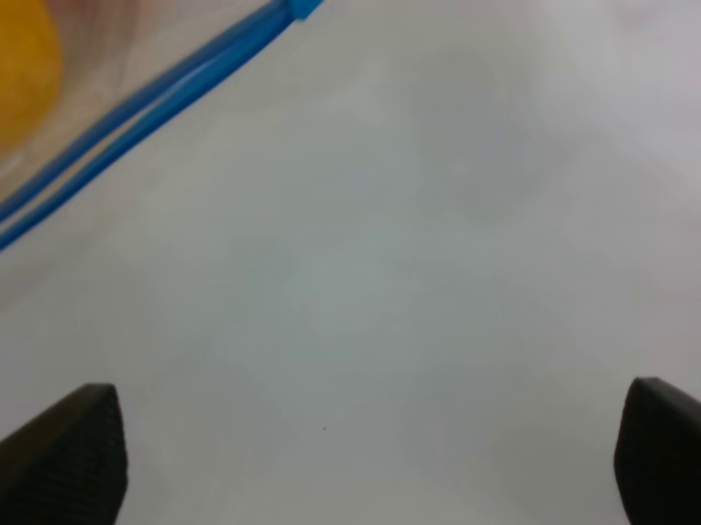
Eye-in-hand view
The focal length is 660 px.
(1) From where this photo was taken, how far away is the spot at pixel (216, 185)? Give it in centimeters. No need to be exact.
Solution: 25 centimeters
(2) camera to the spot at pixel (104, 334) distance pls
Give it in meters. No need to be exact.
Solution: 0.23 meters
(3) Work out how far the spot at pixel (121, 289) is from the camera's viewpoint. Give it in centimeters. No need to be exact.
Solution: 23 centimeters
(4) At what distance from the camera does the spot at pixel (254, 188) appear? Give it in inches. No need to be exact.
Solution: 10 inches
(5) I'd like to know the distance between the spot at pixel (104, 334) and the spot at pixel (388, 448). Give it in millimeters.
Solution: 104 millimeters
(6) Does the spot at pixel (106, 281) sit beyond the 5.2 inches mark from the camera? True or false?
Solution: True
